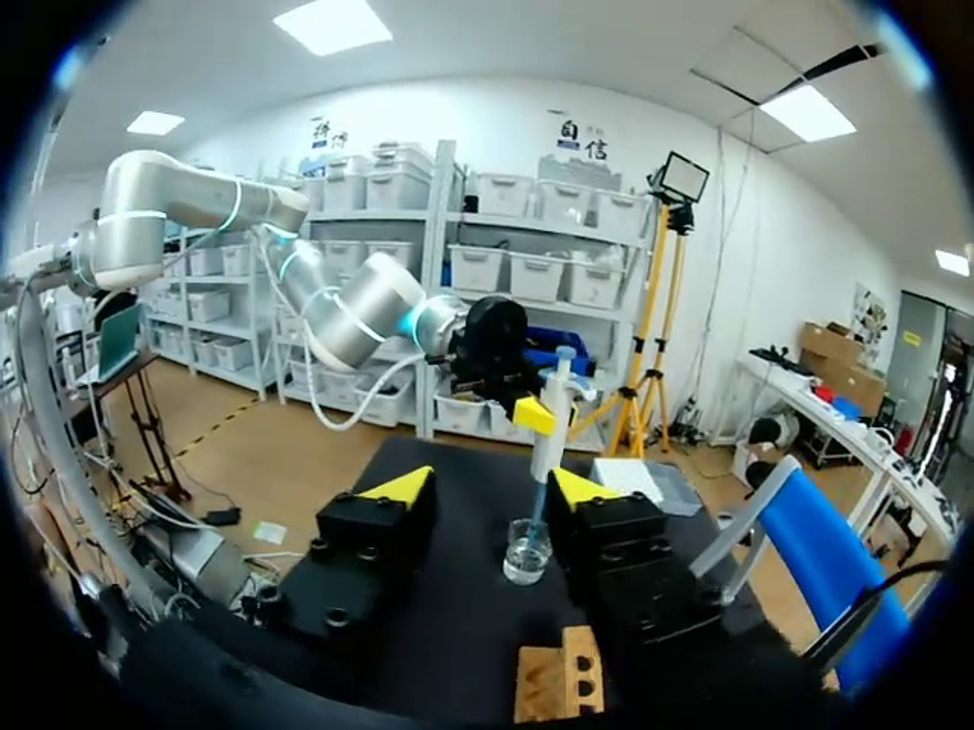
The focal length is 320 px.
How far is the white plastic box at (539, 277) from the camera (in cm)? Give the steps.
Real span ~ 24.7 cm
Edges: (512, 274), (560, 281)
Span in pixels = sqrt((560 - 512)**2 + (281 - 274)**2) = 49 px
Distance from the camera = focal length * real span / span in pixels = 320 * 24.7 / 49 = 161.3 cm
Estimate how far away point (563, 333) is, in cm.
219.0
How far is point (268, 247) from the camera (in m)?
0.494
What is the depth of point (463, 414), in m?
1.880
